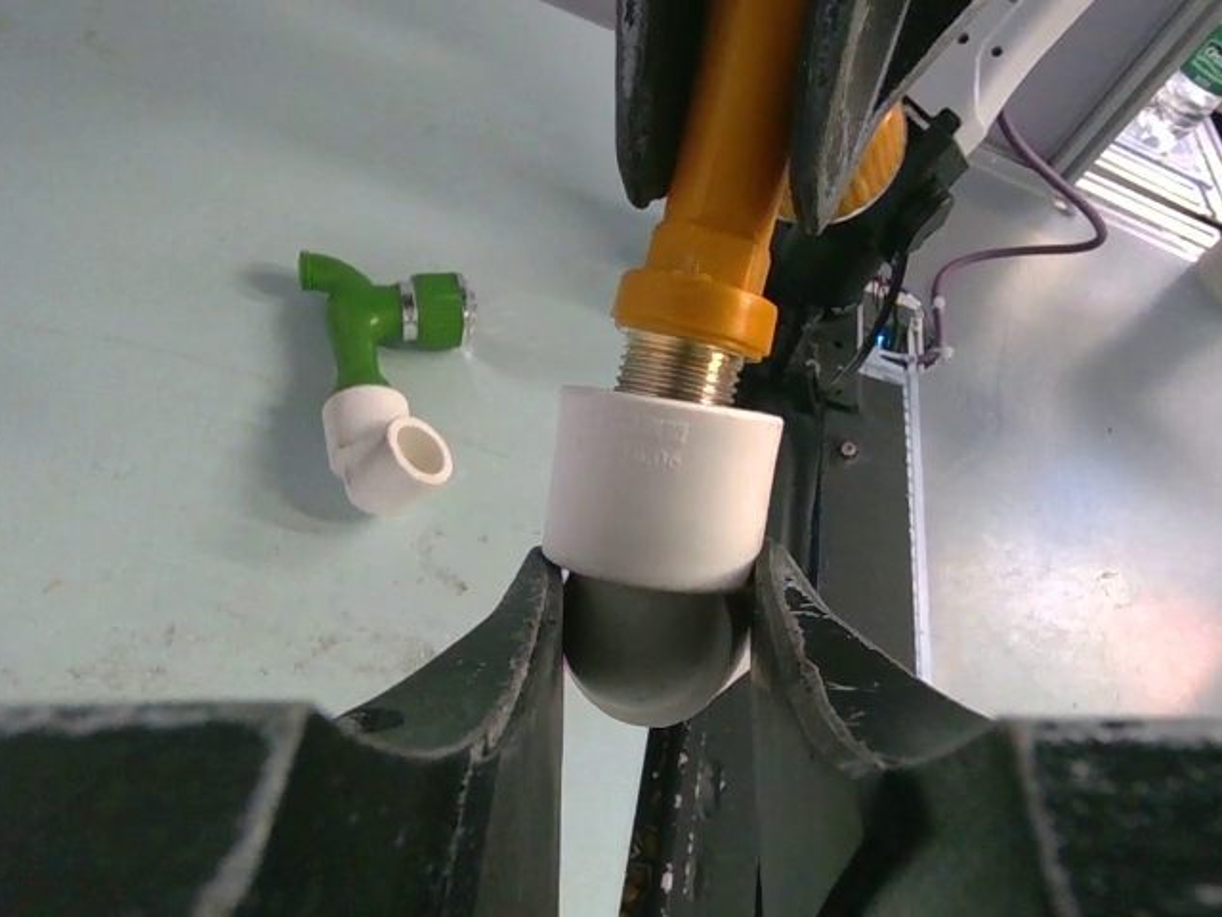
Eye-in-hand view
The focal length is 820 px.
Question: From the middle of the image, which direction, left or right, should a sideways sweep go so that it reaches the border having never met the white elbow fitting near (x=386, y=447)?
Answer: right

Question: If this photo were printed on thin paper and viewed from the front, which side would the white elbow fitting be on, left or right?
Answer: left

